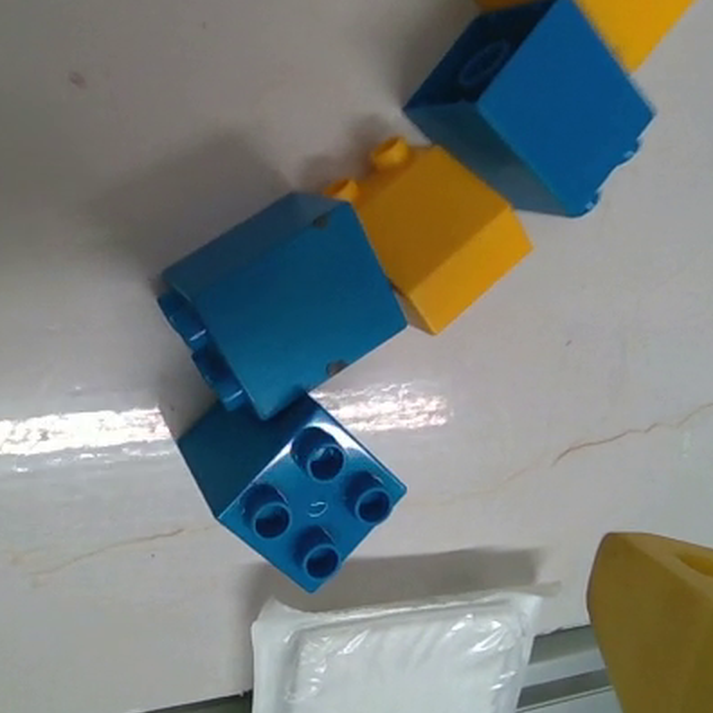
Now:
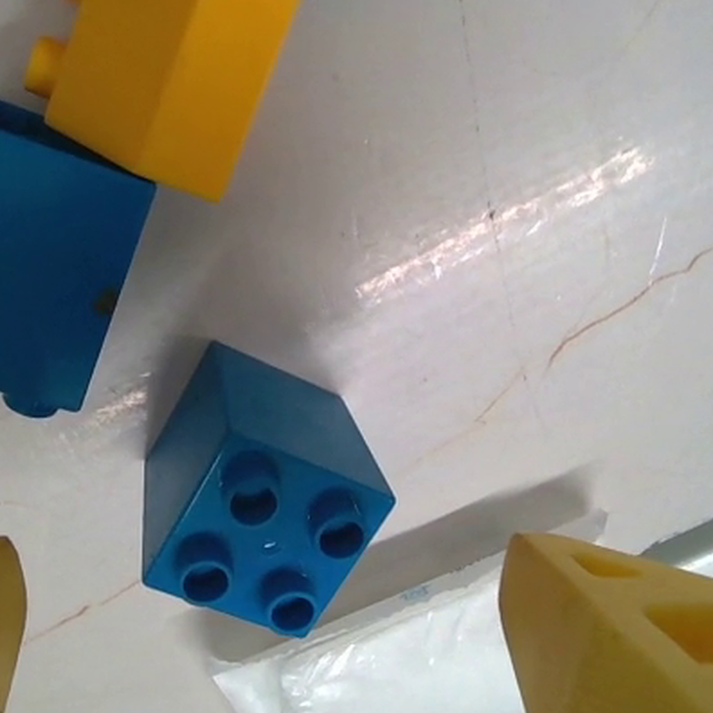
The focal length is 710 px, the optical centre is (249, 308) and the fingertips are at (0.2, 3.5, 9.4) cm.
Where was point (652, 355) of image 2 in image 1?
[609, 481]
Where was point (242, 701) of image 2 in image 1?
[261, 657]
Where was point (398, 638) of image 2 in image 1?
[397, 637]
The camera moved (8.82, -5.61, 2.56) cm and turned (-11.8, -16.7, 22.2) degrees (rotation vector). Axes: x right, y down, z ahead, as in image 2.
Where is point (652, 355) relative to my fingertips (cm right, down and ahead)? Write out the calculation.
Same point in image 1: (609, 481)
Lens distortion: small
With the camera's turn undone = (609, 481) rotated by (11.8, 16.7, -22.2) degrees = (936, 130)
Disparity in x = 936 - 652 = 284 px
Pixels from centre = 936 - 249 = 687 px
Depth = (focal length × move right - pixels from centre × move ahead) / disparity = (710 × 8.82 - 687 × 2.56) / 284 = (6262.2 - 1758.72) / 284 = 4503.48 / 284 = 15.9 cm
Right of the camera = (x - centre x) × depth / focal length = (652 - 249) × 15.9 / 710 = 9.0 cm
Down from the camera = (y - centre y) × depth / focal length = (355 - 308) × 15.9 / 710 = 1.1 cm
From the fingertips = (right, down, depth) - fingertips = (9.0, 1.1, 15.9) - (0.2, 3.5, 9.4) = (8.8, -2.4, 6.5) cm
Would closing now pinch that exact spot? no
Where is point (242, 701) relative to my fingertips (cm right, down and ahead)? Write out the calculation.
Same point in image 1: (261, 657)
Lens distortion: small
With the camera's turn undone = (261, 657) rotated by (11.8, 16.7, -22.2) degrees = (568, 441)
Disparity in x = 568 - 242 = 326 px
Pixels from centre = 568 - 249 = 319 px
Depth = (focal length × move right - pixels from centre × move ahead) / disparity = (710 × 8.82 - 319 × 2.56) / 326 = (6262.2 - 816.64) / 326 = 5445.56 / 326 = 16.7 cm
Right of the camera = (x - centre x) × depth / focal length = (242 - 249) × 16.7 / 710 = -0.2 cm
Down from the camera = (y - centre y) × depth / focal length = (701 - 308) × 16.7 / 710 = 9.2 cm
From the fingertips = (right, down, depth) - fingertips = (-0.2, 9.2, 16.7) - (0.2, 3.5, 9.4) = (-0.4, 5.7, 7.3) cm
Would closing now pinch that exact spot? no
